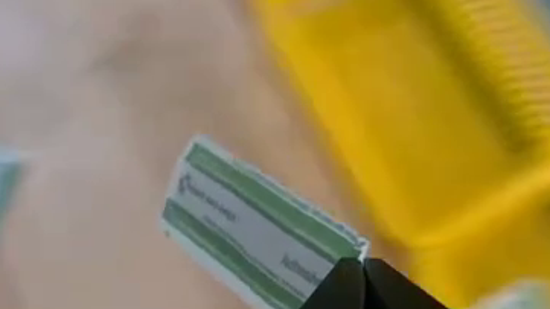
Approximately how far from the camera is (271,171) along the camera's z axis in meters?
0.24

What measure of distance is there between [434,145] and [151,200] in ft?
0.47

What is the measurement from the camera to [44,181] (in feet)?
0.77

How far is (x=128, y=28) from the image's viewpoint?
0.884 feet

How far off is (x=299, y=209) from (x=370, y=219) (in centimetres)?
11.2

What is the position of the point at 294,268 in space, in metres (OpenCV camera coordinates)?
(0.005, 0.031, 0.131)

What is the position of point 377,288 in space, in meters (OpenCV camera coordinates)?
(0.018, 0.024, 0.085)

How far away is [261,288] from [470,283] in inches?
5.33

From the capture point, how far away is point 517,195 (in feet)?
0.60

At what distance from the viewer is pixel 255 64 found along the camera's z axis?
0.874ft

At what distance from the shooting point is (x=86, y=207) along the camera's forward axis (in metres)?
0.23

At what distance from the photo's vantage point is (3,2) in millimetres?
270

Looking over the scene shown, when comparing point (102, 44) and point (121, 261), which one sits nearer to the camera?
point (121, 261)

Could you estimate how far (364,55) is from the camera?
0.27 m

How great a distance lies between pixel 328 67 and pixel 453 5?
7.2 cm

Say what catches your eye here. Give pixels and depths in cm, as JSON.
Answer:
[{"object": "long green-white strip", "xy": [253, 232], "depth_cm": 13.9}]

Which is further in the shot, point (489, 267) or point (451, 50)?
point (451, 50)
